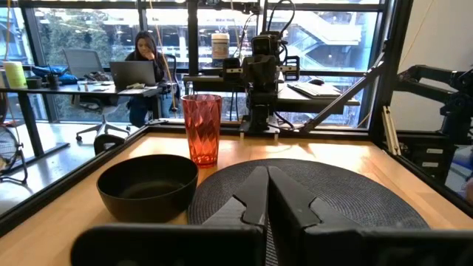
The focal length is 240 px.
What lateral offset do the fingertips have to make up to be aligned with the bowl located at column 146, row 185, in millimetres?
Probably 191 millimetres to the left.
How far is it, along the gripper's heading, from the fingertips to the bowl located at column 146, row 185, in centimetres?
Estimated 30.7 centimetres.
